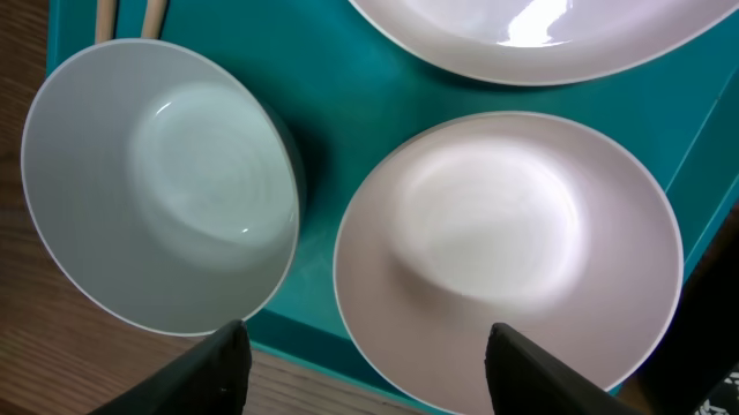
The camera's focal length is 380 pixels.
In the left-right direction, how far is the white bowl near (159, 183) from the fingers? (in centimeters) 10.8 centimeters left
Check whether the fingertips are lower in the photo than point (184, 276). yes
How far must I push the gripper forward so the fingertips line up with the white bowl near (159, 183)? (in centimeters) 10.9 centimeters
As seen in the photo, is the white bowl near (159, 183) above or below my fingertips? above
